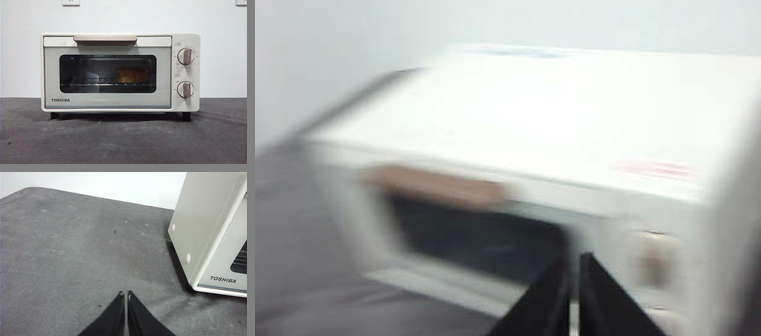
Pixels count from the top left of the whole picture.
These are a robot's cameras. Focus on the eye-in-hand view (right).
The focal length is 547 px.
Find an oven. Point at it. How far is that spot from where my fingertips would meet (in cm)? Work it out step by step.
Where the fingertips would meet: at (575, 272), depth ≈ 12.3 cm
Oven: at (561, 181), depth ≈ 37.6 cm
Ahead = object depth − fingertip depth = 37.6 − 12.3 = 25.3 cm
Right of the fingertips ≈ -0.7 cm
Down from the fingertips ≈ -0.2 cm
Straight-line distance = √(ahead² + right² + down²) = √(25.3² + (-0.7)² + (-0.2)²) = 25.3 cm
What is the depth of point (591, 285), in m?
0.104
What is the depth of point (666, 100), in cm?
44.3
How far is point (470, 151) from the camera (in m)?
0.425
